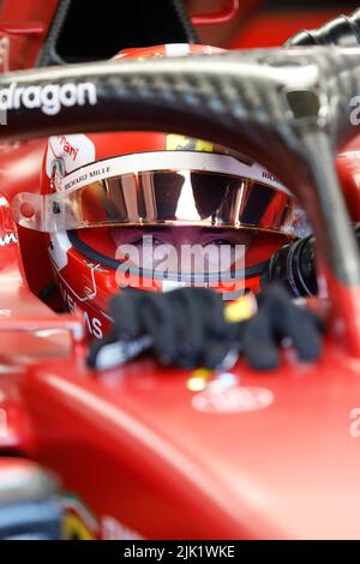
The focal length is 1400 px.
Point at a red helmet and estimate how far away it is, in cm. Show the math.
Position in the image: (156, 210)
Edges: (17, 215), (300, 210)
Apparent size = sqrt((300 - 17)^2 + (215 - 210)^2) = 283 px
Real size: about 29.0 cm
Depth = focal length * real size / apparent size = 1400 * 29.0 / 283 = 143.5 cm
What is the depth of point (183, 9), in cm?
185.5
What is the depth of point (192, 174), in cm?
141.2
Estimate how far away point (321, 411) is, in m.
0.995
